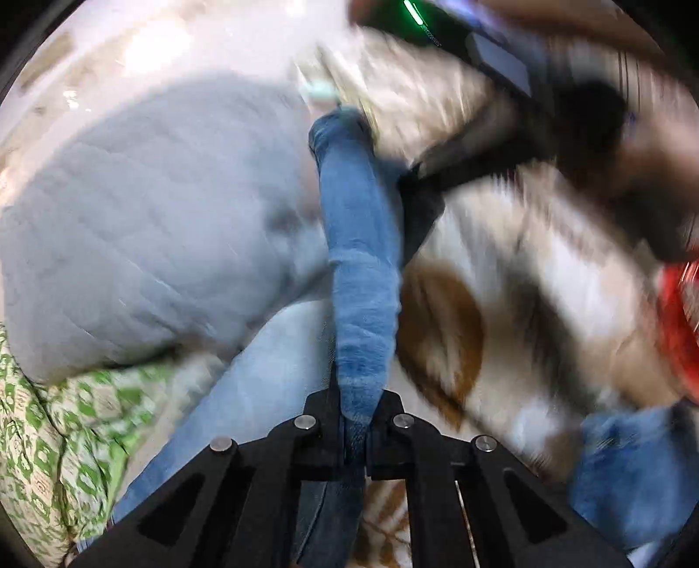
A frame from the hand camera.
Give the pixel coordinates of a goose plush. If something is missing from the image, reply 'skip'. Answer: skip
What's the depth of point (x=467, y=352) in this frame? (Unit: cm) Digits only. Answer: 18
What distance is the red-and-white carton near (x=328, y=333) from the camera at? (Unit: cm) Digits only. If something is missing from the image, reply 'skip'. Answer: skip
